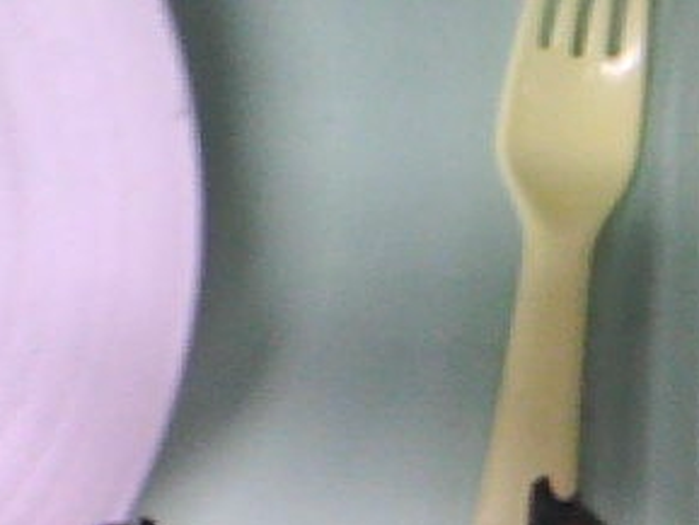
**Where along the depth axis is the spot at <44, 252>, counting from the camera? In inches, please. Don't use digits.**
nine inches

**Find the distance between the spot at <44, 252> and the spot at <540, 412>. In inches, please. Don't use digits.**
four inches

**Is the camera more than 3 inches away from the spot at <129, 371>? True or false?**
true

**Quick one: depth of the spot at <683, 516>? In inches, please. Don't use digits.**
eight inches

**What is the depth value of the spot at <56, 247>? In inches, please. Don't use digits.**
nine inches

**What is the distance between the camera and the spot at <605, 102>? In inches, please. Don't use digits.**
eight inches

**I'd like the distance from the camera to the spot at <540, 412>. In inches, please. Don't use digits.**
eight inches

